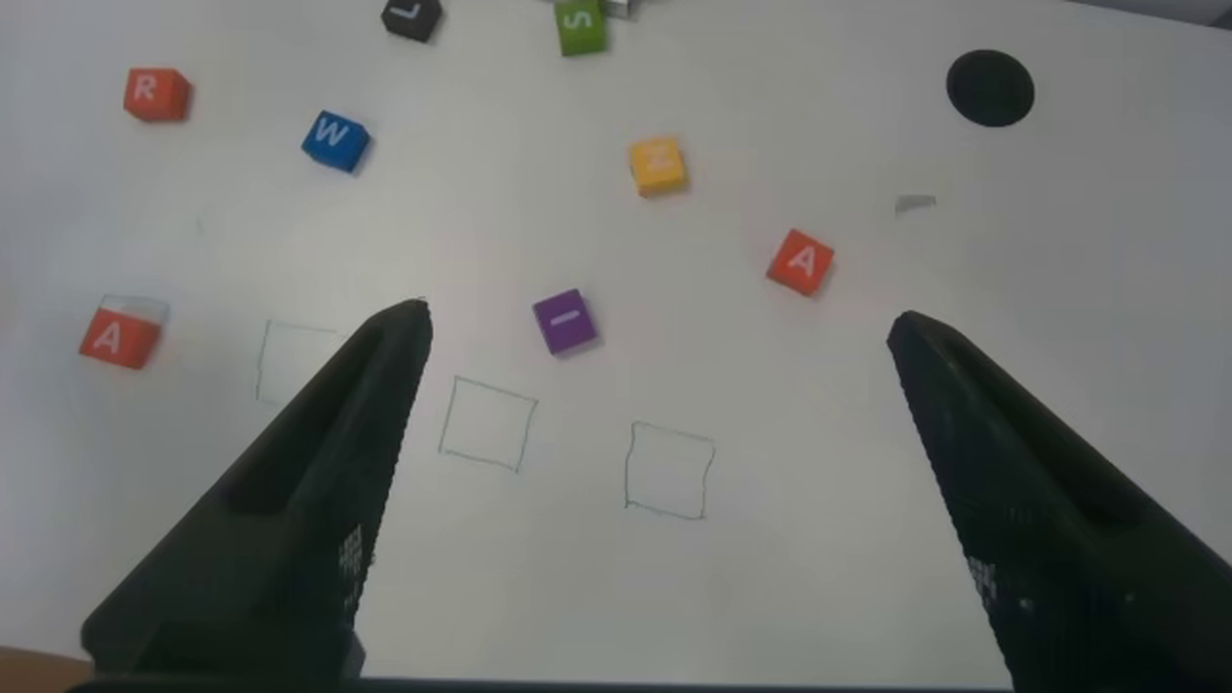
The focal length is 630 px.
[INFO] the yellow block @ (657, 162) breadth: 33 mm
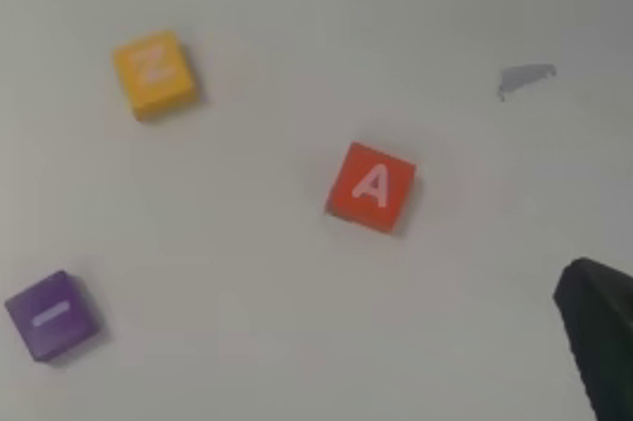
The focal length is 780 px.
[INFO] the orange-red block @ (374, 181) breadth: 30 mm
